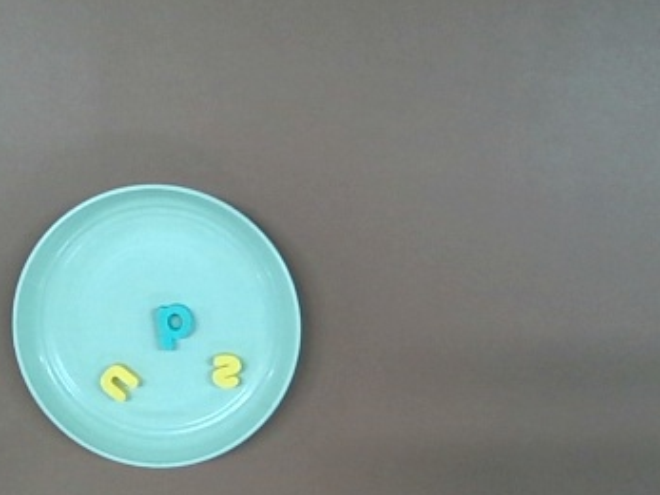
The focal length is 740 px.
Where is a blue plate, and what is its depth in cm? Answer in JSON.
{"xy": [155, 303], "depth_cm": 52.3}
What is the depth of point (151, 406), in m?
0.538
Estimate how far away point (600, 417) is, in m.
0.538
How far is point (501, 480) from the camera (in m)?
0.548
